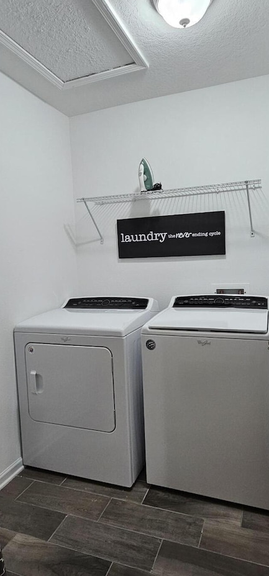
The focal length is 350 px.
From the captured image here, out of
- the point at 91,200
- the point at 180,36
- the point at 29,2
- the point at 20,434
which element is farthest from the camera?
the point at 91,200

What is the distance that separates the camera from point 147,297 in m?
2.64

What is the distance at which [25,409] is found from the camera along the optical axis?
7.01 feet

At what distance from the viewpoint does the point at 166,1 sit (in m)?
1.48

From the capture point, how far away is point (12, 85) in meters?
2.13

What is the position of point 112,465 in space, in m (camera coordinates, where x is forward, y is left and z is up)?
(1.96, 0.12, -1.00)

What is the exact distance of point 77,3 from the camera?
1.50 m

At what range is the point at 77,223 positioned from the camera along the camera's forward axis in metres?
2.80

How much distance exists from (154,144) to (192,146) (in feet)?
0.93

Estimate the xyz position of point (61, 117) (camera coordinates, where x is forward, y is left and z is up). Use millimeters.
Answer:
(2676, 567, 1338)

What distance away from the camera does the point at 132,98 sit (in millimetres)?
2491

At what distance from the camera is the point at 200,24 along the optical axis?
169 centimetres

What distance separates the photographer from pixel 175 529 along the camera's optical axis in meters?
1.66

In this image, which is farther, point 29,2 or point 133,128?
point 133,128

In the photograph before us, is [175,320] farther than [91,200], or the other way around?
[91,200]

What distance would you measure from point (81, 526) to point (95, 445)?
0.39 metres

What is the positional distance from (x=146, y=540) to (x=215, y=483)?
0.44 m

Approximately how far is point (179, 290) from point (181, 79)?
1409mm

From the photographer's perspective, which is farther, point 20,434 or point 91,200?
point 91,200

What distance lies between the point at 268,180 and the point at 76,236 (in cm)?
148

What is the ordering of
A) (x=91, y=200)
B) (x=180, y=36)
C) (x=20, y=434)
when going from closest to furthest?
(x=180, y=36) < (x=20, y=434) < (x=91, y=200)

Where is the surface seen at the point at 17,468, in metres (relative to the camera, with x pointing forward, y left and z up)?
(2.15, 0.72, -1.11)

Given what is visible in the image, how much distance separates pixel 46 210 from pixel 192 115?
1.22 metres
